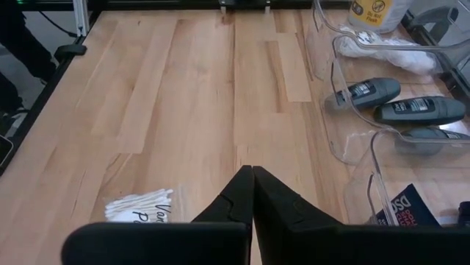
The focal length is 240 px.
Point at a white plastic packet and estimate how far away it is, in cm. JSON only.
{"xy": [145, 208], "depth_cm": 28.8}
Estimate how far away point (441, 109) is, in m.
0.342
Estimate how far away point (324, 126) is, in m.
0.381
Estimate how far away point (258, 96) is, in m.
0.418
